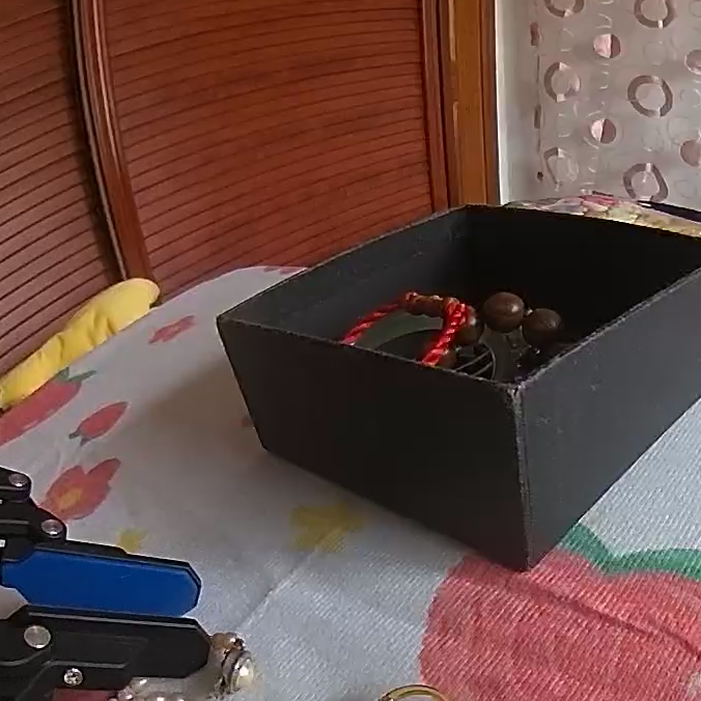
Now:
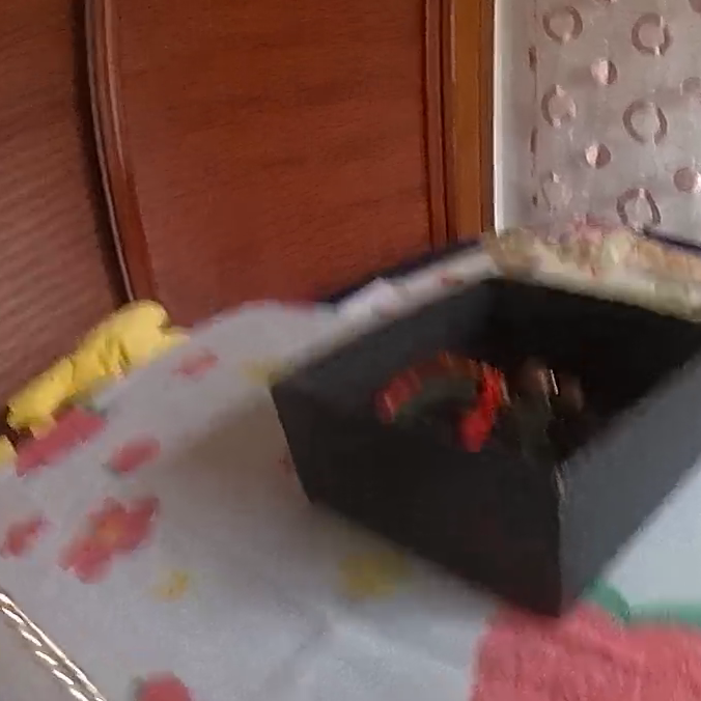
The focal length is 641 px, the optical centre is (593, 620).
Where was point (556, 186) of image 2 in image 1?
[561, 161]
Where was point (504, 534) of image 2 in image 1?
[461, 468]
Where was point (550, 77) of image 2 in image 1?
[552, 52]
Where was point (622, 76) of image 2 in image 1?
[626, 49]
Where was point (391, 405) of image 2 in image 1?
[351, 343]
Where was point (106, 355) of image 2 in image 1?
[93, 330]
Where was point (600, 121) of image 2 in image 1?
[605, 96]
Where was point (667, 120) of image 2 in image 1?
[672, 93]
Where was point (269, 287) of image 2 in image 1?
[261, 259]
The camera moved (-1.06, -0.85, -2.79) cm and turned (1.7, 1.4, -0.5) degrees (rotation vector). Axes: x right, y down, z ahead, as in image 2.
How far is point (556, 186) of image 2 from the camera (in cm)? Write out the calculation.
In image 1: (561, 161)
Lens distortion: too large to triangulate
Depth ≈ 185.6 cm
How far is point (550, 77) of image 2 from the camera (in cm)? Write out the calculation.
In image 1: (552, 52)
Lens distortion: too large to triangulate
Depth ≈ 155.4 cm
